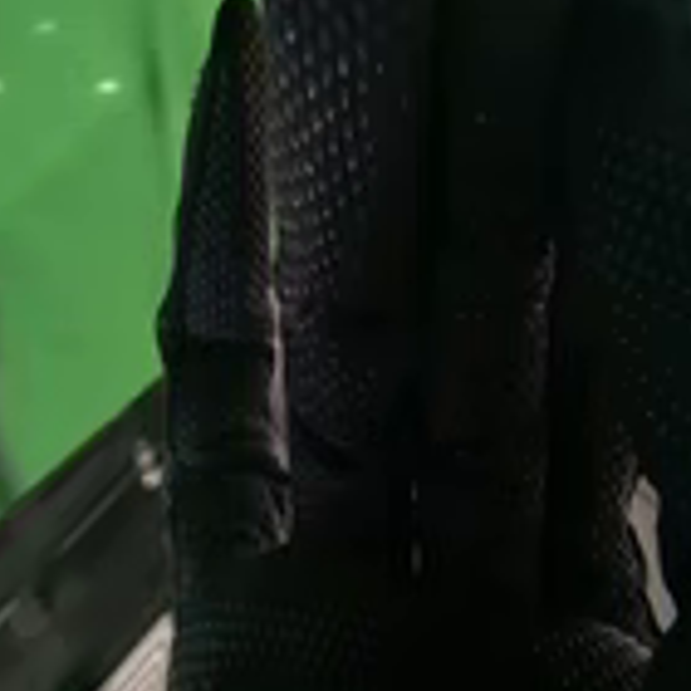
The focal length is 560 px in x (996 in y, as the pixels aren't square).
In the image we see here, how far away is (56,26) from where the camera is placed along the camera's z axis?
46.36 inches

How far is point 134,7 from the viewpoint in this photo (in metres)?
1.270

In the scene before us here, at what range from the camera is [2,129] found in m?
1.164

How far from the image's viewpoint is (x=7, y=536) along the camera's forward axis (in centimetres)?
274.1

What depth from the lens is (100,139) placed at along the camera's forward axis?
4.280 ft

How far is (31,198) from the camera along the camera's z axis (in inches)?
48.73

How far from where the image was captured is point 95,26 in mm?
1227

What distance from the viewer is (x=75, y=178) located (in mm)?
1292

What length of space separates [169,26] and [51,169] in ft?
1.045

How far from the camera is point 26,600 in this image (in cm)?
283.8

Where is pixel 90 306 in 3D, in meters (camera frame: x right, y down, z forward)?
(-0.620, -0.056, 1.393)

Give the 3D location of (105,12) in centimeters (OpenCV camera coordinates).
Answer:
(-52.9, -41.6, 123.2)

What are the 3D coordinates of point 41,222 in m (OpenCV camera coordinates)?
(-0.673, -0.155, 1.264)

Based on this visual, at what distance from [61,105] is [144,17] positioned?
213 mm

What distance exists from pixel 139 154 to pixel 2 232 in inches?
12.01
